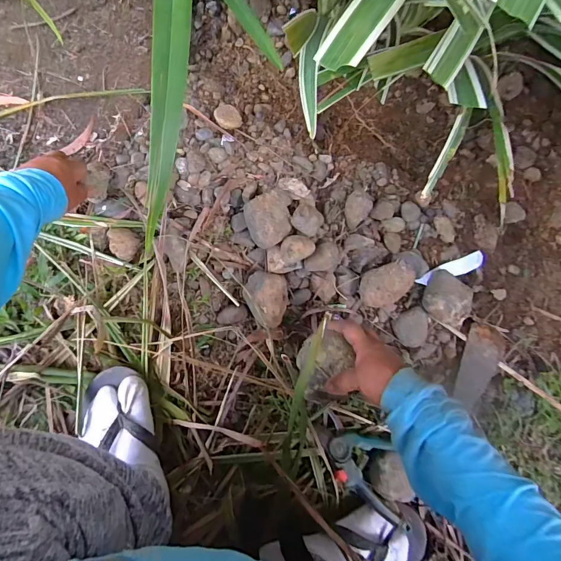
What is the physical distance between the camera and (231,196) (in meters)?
0.551

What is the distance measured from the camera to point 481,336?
2.051ft

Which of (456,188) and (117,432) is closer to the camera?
(117,432)

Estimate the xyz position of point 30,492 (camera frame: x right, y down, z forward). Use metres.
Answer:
(-0.158, 0.131, 0.238)

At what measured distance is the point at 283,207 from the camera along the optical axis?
0.528 m

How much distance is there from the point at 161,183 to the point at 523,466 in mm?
694

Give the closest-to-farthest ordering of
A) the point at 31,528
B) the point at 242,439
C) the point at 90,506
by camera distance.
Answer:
1. the point at 31,528
2. the point at 90,506
3. the point at 242,439

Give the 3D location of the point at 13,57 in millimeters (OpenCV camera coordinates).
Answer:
(-401, -334, 470)

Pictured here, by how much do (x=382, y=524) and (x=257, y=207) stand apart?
1.545ft

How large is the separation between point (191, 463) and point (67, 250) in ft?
1.147

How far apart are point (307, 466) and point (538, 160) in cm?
60.9

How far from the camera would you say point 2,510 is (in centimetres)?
21.9

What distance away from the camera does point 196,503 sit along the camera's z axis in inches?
21.94

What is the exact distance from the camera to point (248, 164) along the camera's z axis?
0.552 m

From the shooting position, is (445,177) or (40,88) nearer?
(40,88)

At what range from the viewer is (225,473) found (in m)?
0.558

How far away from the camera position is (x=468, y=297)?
578 millimetres

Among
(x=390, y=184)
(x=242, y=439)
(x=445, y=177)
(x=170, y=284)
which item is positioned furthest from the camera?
(x=445, y=177)

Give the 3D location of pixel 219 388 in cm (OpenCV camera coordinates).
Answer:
(-9.4, 15.4, 56.7)

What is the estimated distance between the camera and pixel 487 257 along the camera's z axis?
62.8cm

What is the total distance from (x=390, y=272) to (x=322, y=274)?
0.095 meters

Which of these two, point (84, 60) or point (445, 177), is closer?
point (84, 60)

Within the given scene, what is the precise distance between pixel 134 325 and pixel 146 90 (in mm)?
362
